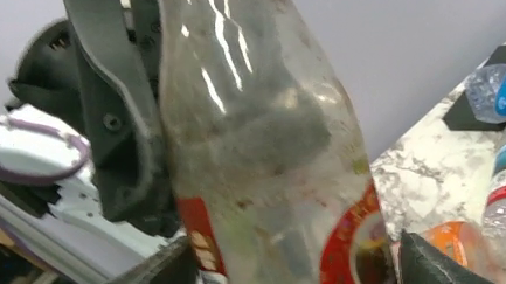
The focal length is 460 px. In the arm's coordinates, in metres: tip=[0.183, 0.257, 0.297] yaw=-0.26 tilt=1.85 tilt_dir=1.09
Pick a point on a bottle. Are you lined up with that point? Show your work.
Bottle: pixel (275, 192)
Going straight down, the gripper lands at: (298, 244)
Offset right in the picture ~ 0.015 m (measured parallel to the ground, though from here the point appears left of the landing spot)
Offset up in the picture ~ -0.017 m (measured parallel to the ground, though from here the point appears above the landing spot)
Picture right, in the arm's axes = (cos(yaw), sin(yaw)) = (cos(-0.26), sin(-0.26)) = (0.966, -0.257)
Picture up, in the arm's axes = (-sin(yaw), cos(yaw)) = (0.257, 0.966)
Move = offset right * picture right + offset up * picture up = 0.015 * (0.966, -0.257) + (-0.017) * (0.257, 0.966) = (0.010, -0.020) m
New position = tip + move = (0.183, 0.257) + (0.010, -0.020) = (0.193, 0.237) m
Length of the move = sqrt(0.010**2 + (-0.020)**2) = 0.022 m
Lined up (within 0.02 m)? 0.022 >= 0.02, so no
